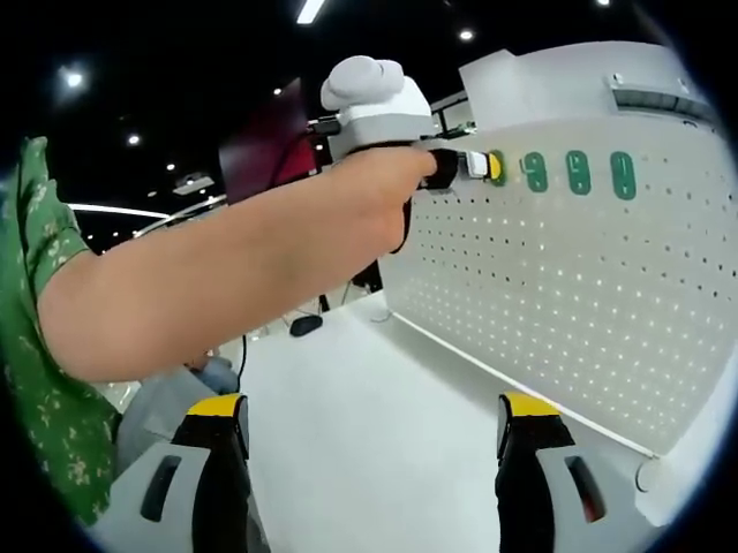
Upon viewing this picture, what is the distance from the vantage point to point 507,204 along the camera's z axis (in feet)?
0.818

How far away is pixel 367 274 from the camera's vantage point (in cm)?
291.4

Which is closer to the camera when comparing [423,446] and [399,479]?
[399,479]

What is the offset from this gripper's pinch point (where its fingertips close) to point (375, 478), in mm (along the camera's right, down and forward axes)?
(-8, 191, 110)

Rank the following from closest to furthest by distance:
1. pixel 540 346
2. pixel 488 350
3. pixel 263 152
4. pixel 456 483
1. pixel 456 483
2. pixel 540 346
3. pixel 488 350
4. pixel 263 152

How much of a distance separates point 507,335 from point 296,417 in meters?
0.367

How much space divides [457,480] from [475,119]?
3.034m

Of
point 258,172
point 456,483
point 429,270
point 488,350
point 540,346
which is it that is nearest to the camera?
point 456,483

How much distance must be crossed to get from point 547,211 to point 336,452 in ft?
1.338

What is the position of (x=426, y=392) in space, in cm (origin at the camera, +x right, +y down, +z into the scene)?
(8.8, 17.7, 36.8)

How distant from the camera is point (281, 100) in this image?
0.594 metres

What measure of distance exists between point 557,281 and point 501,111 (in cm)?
268.8

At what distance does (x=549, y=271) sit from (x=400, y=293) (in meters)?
0.368

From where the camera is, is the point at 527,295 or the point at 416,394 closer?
the point at 527,295

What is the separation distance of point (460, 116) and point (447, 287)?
3814mm

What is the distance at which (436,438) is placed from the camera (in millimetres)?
280

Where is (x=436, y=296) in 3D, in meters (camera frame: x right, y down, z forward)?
(0.120, 0.022, 0.450)

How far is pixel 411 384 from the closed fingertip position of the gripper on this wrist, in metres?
0.297

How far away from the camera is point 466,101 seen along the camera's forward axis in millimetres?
2687

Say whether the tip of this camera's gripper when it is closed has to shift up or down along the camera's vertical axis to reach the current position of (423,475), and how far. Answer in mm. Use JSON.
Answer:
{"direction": "down", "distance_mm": 180}

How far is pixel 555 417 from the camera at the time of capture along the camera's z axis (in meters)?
0.067

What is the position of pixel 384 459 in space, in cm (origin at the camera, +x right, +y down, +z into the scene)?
(1.6, 23.3, 26.5)

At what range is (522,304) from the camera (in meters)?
0.278

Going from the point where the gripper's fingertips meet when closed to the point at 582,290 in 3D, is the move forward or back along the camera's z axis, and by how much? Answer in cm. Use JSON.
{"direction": "forward", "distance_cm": 6.5}

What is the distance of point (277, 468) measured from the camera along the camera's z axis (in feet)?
0.856

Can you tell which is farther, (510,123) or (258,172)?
(510,123)

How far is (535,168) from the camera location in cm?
19.7
